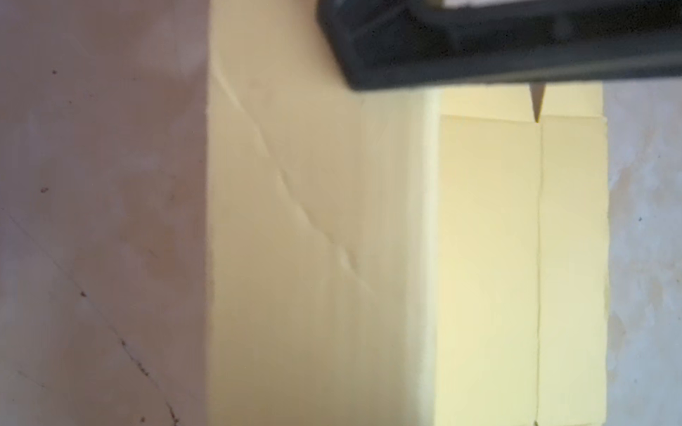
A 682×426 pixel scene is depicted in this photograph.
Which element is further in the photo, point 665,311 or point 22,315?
point 665,311

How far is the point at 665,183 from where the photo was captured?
0.282 meters

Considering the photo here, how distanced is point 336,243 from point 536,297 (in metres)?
0.139

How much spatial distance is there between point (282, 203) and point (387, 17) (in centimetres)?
2.9

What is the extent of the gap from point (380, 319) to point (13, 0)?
15.9 cm

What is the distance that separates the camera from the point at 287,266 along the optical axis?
71 millimetres

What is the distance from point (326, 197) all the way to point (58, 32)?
137mm

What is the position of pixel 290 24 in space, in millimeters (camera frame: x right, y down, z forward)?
(-8, -26, 70)

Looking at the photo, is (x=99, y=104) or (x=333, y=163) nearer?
(x=333, y=163)

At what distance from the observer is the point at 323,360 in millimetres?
73

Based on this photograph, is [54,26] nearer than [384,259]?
No

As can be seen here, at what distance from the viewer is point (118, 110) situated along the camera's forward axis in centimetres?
16.4

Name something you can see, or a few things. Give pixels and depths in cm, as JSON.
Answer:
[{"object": "raised yellow panel", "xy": [318, 254], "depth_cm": 7.2}]

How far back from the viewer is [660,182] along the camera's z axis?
0.919ft

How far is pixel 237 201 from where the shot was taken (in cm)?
7.0

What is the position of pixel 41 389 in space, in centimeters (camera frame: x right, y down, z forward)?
(-9.9, 5.4, 15.5)

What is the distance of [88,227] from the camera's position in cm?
16.1

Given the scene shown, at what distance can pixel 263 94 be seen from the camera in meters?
0.069
